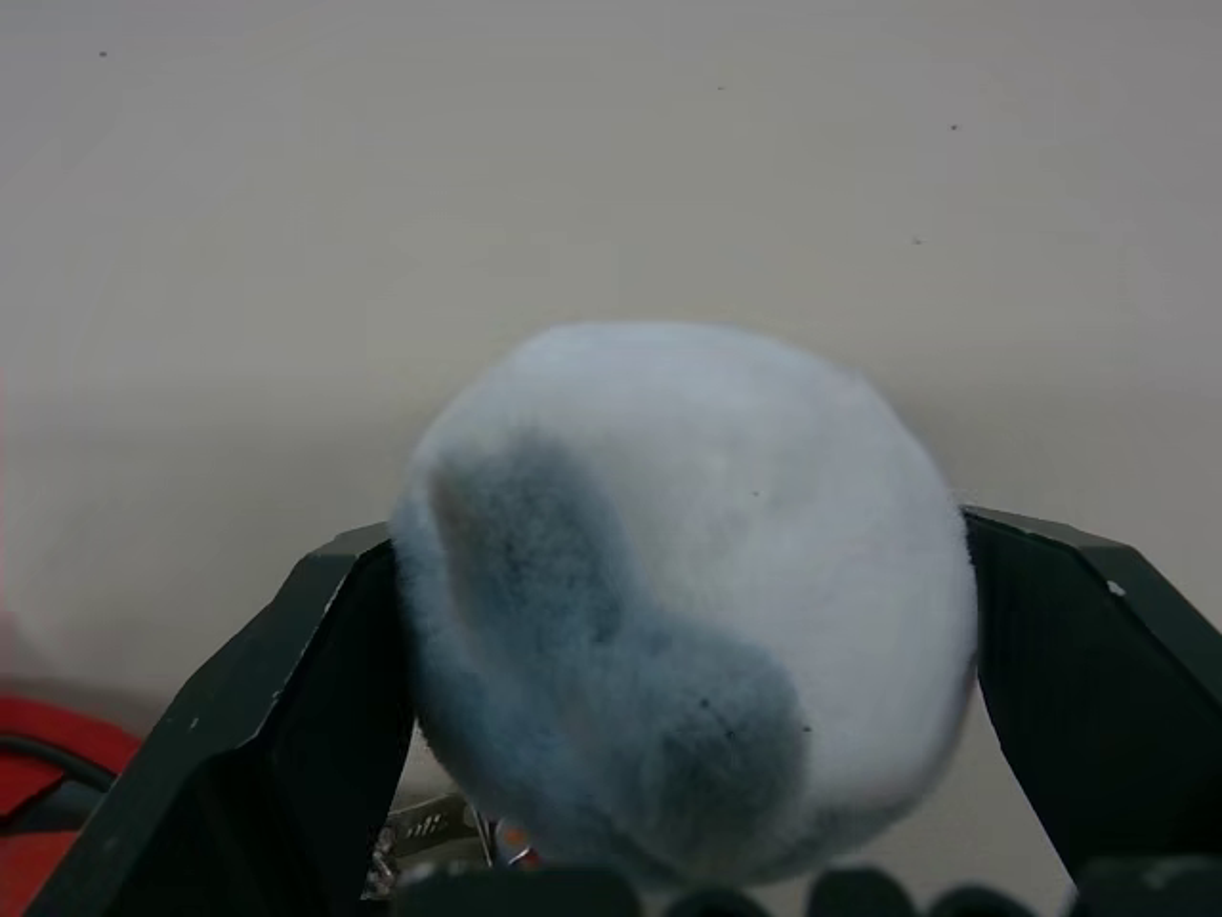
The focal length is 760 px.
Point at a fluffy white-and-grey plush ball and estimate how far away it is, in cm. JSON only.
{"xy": [690, 587], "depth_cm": 6.9}
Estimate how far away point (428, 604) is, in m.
0.079
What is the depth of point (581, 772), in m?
0.068
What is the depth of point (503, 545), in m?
0.076
